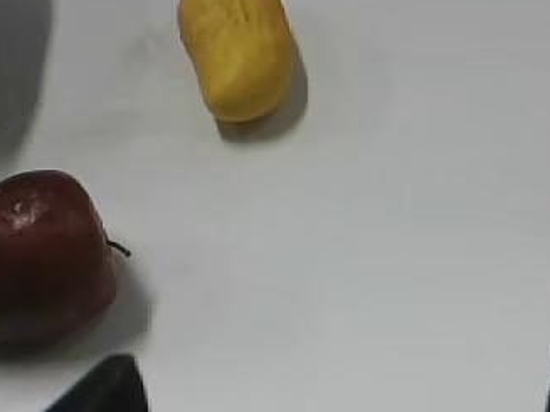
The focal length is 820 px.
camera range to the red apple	34.6 centimetres
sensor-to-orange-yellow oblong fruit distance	45.1 centimetres
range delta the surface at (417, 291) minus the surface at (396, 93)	-9.4 centimetres
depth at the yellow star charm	Yellow star charm not visible
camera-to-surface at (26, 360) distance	38.5 centimetres
